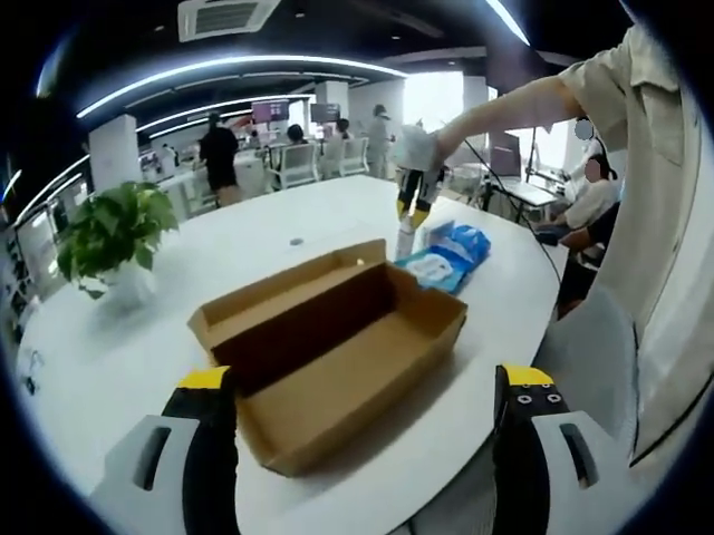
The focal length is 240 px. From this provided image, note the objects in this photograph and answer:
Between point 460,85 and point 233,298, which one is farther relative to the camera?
point 460,85

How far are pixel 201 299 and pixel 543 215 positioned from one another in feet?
7.788

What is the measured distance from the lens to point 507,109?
25.5 centimetres

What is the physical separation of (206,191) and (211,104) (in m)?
3.996

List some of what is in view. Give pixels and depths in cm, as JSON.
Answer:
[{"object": "open shoe box", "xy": [335, 344], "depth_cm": 34.1}, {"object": "tabletop", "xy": [223, 252], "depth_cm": 58.3}]

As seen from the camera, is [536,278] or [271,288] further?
[536,278]

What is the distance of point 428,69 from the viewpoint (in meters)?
3.816

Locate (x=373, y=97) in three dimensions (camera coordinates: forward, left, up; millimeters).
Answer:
(5165, -196, 4517)

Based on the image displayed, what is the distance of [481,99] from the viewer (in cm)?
353.6

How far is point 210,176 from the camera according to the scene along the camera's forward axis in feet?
7.054

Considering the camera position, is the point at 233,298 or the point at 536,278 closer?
the point at 233,298

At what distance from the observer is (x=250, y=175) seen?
2642 mm

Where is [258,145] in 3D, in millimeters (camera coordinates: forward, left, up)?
(2915, 1600, 1788)

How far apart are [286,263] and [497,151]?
0.958m

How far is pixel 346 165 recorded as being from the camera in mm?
3057

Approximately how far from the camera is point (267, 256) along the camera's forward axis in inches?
22.09

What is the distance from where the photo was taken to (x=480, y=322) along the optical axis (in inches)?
14.78

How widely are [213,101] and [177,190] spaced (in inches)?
158.04
